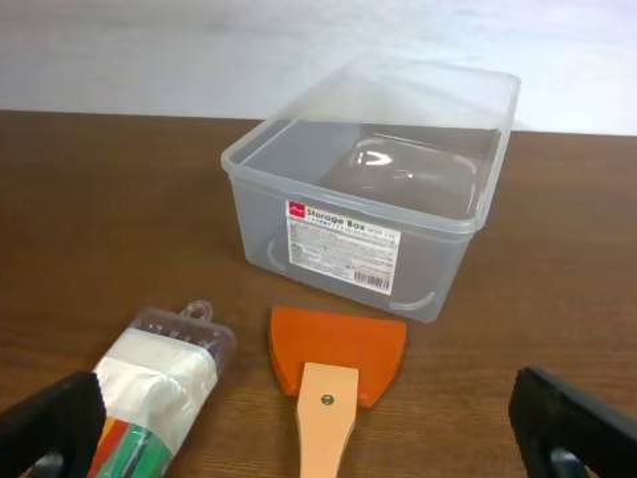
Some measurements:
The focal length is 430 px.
Find a wooden handle and give the pixel.
<336, 365>
